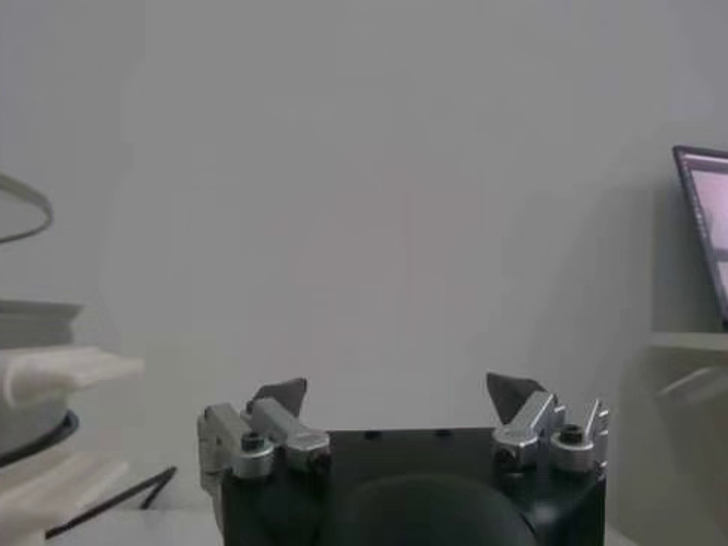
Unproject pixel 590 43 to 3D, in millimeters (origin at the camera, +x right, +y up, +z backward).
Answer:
(335, 337, -708)

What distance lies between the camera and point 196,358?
1.963 ft

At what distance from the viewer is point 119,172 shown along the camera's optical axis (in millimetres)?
593

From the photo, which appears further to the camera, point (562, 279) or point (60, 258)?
point (562, 279)

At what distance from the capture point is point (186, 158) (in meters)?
0.61

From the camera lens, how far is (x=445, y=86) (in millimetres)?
667

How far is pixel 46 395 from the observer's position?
22.9 centimetres

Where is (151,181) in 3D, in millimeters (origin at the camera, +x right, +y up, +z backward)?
(-252, 109, -599)

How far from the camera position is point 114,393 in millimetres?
582

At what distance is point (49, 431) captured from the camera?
28.8 centimetres

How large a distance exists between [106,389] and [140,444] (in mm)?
75

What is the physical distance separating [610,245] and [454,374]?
0.29m

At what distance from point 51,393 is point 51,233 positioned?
1.378 feet

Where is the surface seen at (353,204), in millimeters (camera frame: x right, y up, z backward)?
(-12, 89, -638)

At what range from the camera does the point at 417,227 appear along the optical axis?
2.126ft

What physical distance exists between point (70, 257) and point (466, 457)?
1.878ft

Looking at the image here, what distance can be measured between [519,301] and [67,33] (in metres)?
0.65

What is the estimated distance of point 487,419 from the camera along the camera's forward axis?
0.64 meters

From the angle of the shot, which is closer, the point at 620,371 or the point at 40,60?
the point at 40,60

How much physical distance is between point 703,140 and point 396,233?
50.5cm
